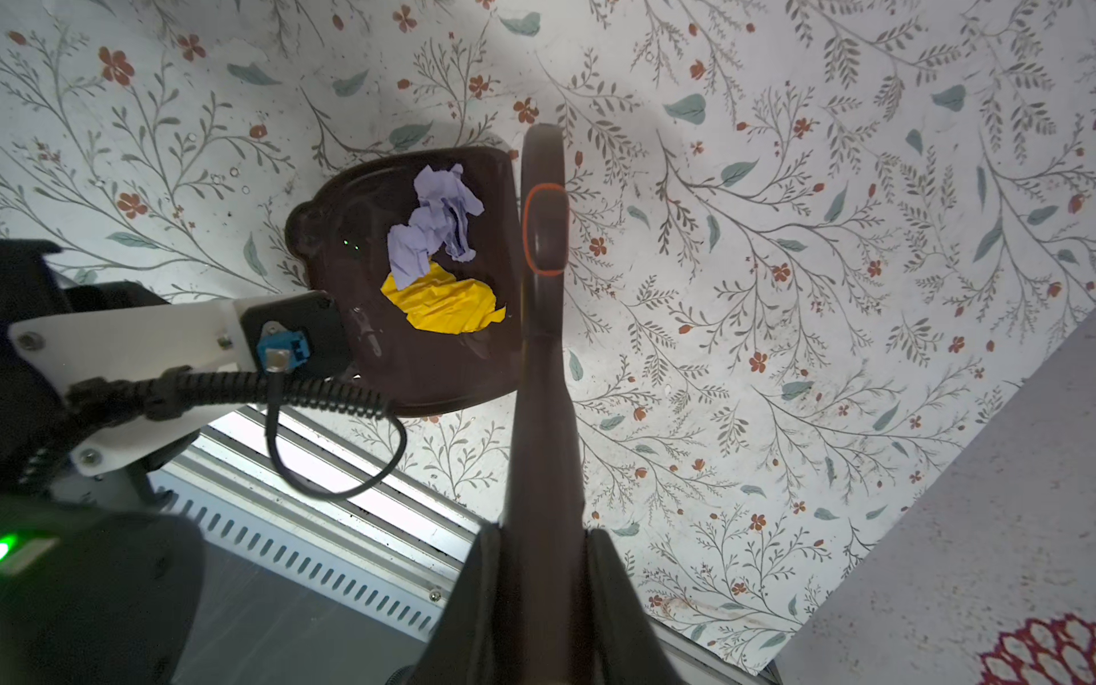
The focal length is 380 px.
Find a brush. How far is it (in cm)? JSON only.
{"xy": [543, 237], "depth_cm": 13.2}
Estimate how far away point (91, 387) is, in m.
0.126
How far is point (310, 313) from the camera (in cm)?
15.1
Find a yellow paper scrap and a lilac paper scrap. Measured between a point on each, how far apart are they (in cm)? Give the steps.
Yellow paper scrap: pixel (444, 303), depth ≈ 25.2 cm
Lilac paper scrap: pixel (440, 218), depth ≈ 23.6 cm
Offset across the image ≈ 4.8 cm
Depth offset = 25.2 - 23.6 = 1.6 cm
Straight-line distance = √(offset across the image² + depth offset²) = √(4.8² + 1.6²) = 5.1 cm
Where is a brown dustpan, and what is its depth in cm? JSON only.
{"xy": [350, 237], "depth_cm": 23.4}
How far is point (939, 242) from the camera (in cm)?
34.2
